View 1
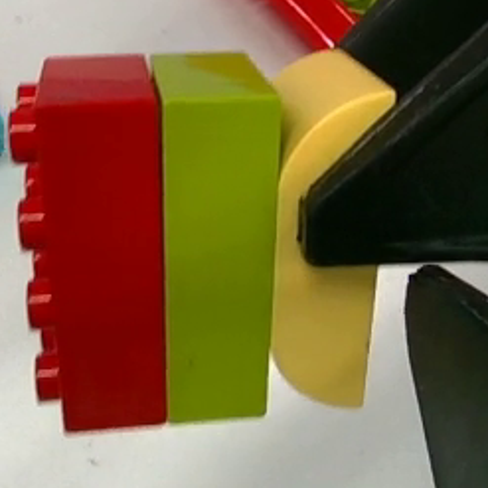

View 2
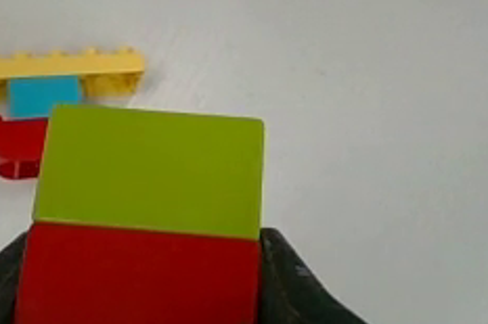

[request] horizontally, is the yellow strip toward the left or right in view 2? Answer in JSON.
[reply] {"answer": "left"}
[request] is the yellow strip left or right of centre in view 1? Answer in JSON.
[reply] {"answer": "right"}
